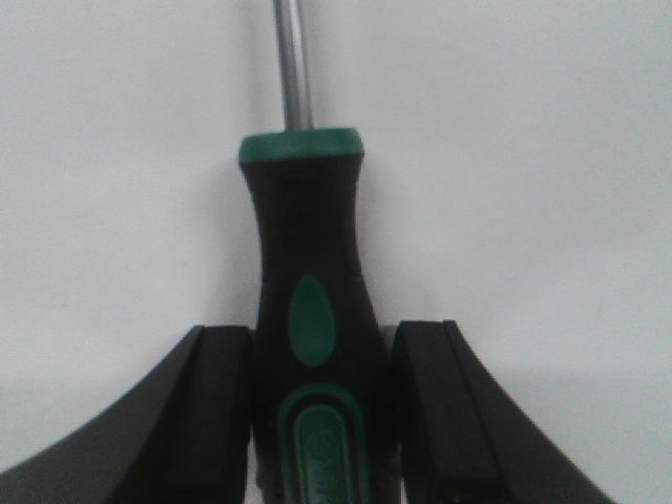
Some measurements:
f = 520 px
1. Compare the depth of the spot at pixel (326, 240) and the spot at pixel (377, 252). Which is farther?
A) the spot at pixel (377, 252)
B) the spot at pixel (326, 240)
A
2. what is distance of the spot at pixel (390, 310) to the camera
A) 12.6 cm
B) 50.0 cm
C) 99.6 cm
D) 25.1 cm
A
3. camera distance: the spot at pixel (542, 69) less than the spot at pixel (324, 285)?
A) Yes
B) No
B
4. How far is the spot at pixel (390, 310) away from the spot at pixel (326, 240)?
A) 5.4 cm
B) 8.4 cm
C) 3.5 cm
D) 12.9 cm
C
5. Camera-to-spot at pixel (269, 82) range?
A) 11.6 cm
B) 26.5 cm
C) 7.7 cm
D) 17.6 cm
A
6. From the camera, how far is the spot at pixel (249, 175)?
A) 6.2 cm
B) 3.9 cm
C) 9.9 cm
D) 15.7 cm
C
7. How long would a straight line from the spot at pixel (542, 69) to the spot at pixel (249, 175) be?
A) 10.6 cm
B) 7.2 cm
C) 15.5 cm
D) 22.6 cm
B
8. Measure the spot at pixel (324, 285) to the spot at pixel (377, 252), straight line.
2.8 cm
